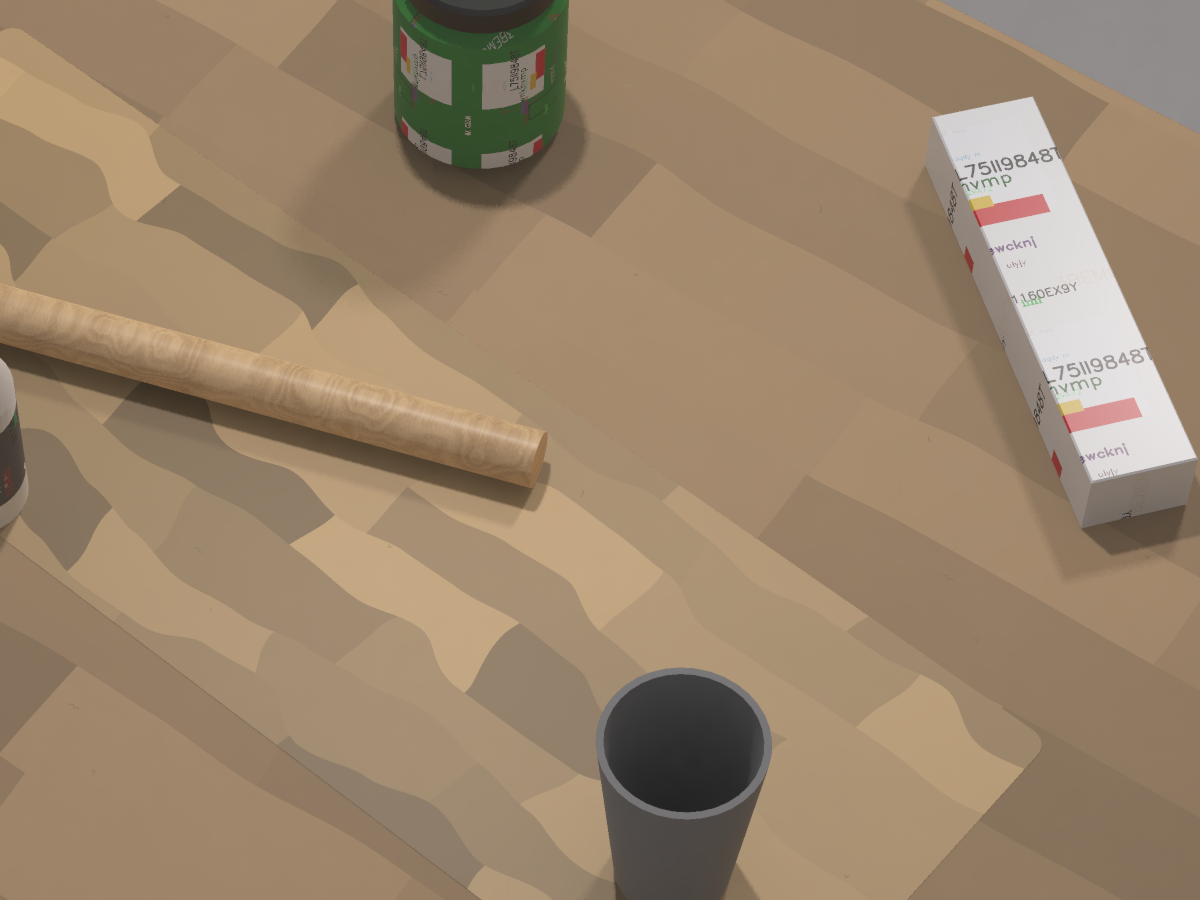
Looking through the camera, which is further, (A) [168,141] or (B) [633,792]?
(A) [168,141]

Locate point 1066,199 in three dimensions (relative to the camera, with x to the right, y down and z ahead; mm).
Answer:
(205, -110, 1774)

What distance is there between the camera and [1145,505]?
171.4 centimetres

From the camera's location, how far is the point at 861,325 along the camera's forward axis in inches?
69.84

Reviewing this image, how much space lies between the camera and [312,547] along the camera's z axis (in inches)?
66.82

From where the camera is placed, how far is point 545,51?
69.48 inches

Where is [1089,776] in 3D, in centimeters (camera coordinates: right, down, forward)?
(19.9, 13.3, 164.5)

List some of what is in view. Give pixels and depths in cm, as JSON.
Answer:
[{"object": "cup", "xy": [680, 768], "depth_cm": 159.9}]

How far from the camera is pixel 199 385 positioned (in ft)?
5.651

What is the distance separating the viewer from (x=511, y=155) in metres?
1.808

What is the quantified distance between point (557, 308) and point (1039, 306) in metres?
0.211

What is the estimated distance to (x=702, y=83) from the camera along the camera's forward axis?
6.074 feet

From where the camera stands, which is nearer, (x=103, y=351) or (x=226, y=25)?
(x=103, y=351)

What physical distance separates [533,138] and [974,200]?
199 millimetres

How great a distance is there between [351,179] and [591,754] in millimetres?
317

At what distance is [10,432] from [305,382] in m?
0.132

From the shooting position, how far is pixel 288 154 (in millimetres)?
1820

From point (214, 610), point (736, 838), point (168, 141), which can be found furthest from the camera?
point (168, 141)
